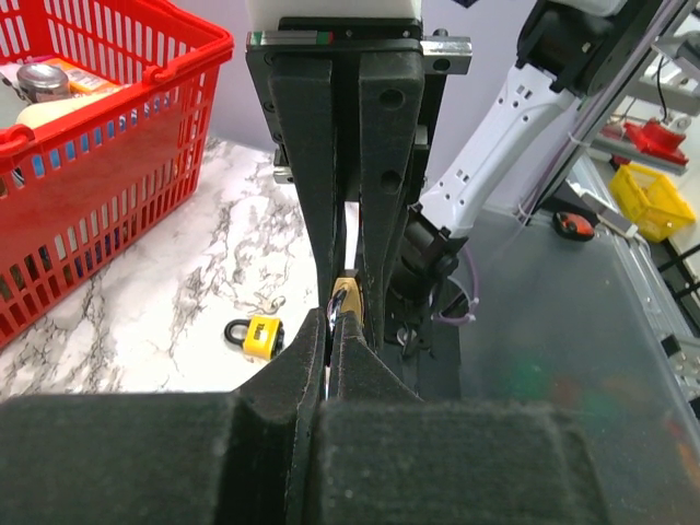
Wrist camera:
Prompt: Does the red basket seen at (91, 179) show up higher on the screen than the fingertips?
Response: Yes

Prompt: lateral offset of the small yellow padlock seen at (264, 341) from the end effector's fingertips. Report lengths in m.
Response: 0.095 metres to the left

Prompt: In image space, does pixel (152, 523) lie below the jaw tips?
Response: Yes

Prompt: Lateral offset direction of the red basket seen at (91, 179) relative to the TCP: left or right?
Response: Left

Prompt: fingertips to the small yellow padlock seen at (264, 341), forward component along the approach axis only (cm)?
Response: 16.8 centimetres

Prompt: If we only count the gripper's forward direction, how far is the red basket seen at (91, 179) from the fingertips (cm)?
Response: 24.9 centimetres

